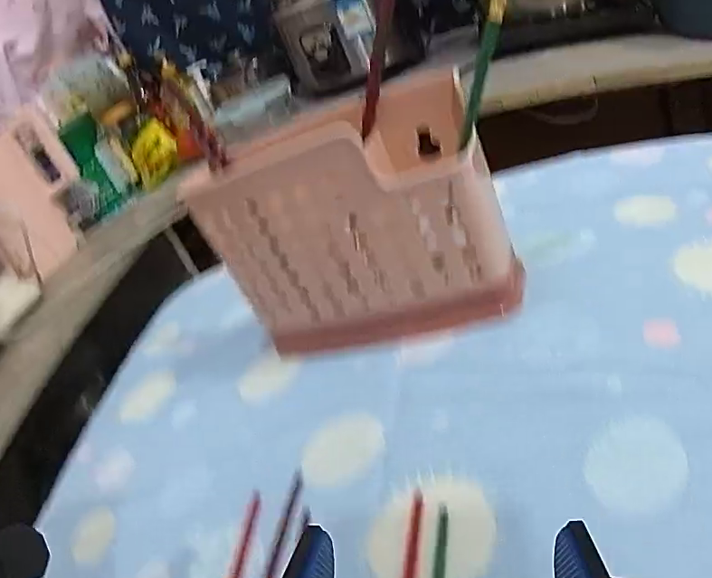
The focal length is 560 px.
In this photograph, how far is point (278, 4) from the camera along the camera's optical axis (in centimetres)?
92.0

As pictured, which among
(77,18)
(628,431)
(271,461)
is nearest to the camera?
(628,431)

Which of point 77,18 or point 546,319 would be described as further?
point 77,18

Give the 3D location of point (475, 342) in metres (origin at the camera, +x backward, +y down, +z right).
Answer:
(-0.333, 0.032, 0.072)

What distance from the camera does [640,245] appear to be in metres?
0.34

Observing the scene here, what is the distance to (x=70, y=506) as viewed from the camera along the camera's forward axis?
0.39m

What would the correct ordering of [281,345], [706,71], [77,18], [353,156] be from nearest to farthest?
[353,156], [281,345], [706,71], [77,18]

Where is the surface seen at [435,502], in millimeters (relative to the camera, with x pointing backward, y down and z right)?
(-250, 101, 37)

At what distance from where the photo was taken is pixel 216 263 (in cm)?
94.3

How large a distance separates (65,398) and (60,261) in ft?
0.75

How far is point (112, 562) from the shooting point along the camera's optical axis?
0.32 metres

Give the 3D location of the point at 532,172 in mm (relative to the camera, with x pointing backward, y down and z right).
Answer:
(-499, -113, 159)

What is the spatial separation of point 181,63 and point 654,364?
137.0cm

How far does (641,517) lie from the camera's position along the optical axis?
19.4 cm

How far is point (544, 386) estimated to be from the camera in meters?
0.28

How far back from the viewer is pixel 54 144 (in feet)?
2.48

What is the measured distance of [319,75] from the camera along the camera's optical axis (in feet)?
3.14

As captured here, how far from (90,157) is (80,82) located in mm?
413

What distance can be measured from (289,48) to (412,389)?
821 millimetres

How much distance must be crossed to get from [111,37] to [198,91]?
0.40 m

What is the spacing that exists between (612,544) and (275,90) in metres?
0.90

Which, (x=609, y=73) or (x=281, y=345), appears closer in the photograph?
(x=281, y=345)

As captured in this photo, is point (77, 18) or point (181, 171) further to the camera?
point (77, 18)
